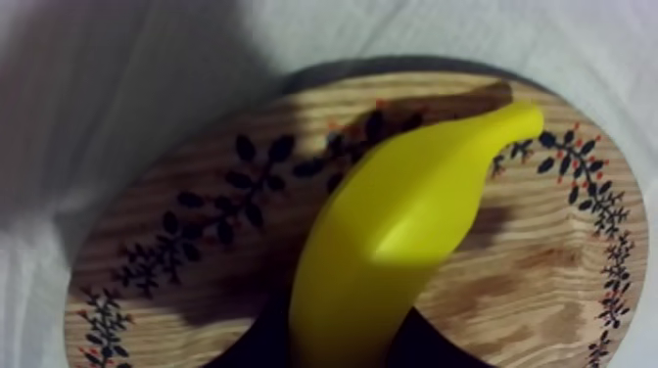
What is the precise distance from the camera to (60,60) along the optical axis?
9.7cm

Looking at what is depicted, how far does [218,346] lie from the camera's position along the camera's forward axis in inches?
5.46

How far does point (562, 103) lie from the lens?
0.112 metres

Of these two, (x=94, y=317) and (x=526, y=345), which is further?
(x=526, y=345)

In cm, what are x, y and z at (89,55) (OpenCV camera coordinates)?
(-7.6, -4.2, 9.8)

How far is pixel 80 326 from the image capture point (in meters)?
0.124

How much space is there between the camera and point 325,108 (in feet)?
0.346

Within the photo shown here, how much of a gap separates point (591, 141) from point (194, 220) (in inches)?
5.77

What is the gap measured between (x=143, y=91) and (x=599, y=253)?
20.3 cm

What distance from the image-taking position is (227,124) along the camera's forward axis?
104 millimetres

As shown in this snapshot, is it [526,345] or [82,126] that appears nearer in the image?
[82,126]

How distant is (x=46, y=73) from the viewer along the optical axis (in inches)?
3.82

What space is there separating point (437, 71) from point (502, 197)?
2.00 inches

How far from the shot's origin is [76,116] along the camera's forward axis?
10.5cm

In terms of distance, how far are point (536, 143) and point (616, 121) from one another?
0.061m

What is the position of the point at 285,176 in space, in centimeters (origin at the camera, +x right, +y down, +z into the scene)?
(-1.3, -0.3, 11.3)

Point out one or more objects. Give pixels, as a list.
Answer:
- banana (392,225)
